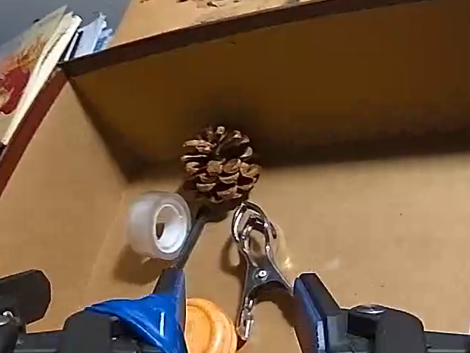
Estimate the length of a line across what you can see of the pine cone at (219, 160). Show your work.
Real size ≈ 4.9 cm
Edges: (214, 126), (227, 203)
Size in the image = √((227 - 214)² + (203 - 126)²) = 78 px
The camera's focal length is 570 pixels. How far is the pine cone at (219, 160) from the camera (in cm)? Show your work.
Depth = focal length · real size / size in the image = 570 · 4.9 / 78 = 35.8 cm
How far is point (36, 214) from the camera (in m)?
0.348
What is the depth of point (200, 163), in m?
0.365
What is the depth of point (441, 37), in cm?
29.1
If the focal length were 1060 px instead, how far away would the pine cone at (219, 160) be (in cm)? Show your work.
Depth = focal length · real size / size in the image = 1060 · 4.9 / 78 = 66.6 cm
